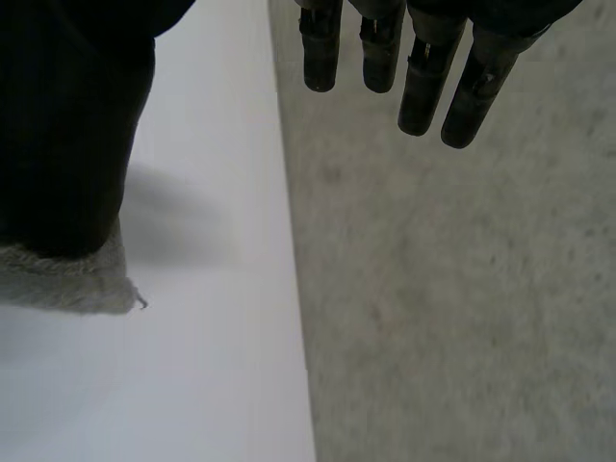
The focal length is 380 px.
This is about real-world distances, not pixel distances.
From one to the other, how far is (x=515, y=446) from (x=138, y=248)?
18.69 inches

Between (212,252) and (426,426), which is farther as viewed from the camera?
(426,426)

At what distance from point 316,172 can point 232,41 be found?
207 mm

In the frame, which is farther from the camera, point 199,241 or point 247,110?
point 247,110

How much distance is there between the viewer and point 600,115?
1.462 feet

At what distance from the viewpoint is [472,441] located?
460mm

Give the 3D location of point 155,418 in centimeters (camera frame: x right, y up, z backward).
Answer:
(-10.0, -12.8, -25.3)

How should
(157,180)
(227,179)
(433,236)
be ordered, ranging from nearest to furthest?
1. (157,180)
2. (227,179)
3. (433,236)

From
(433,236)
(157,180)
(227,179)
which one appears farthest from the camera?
(433,236)

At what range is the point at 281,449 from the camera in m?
0.424

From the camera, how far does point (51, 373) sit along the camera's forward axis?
19.3 centimetres

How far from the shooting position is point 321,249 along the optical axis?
0.550 m

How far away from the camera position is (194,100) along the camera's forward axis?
36.5cm

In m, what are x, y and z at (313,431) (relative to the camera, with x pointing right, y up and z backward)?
(0.012, -0.284, -0.526)

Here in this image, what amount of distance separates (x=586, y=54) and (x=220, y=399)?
0.565 meters

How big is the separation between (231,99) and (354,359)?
14.68 inches

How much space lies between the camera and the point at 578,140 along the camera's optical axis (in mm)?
451

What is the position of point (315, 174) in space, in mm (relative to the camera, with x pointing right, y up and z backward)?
(16, 79, -565)

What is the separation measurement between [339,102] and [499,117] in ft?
0.716

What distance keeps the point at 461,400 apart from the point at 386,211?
0.847ft

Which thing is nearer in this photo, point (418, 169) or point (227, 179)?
point (227, 179)

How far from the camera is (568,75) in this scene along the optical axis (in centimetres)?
46.1

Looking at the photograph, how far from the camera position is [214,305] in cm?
34.2
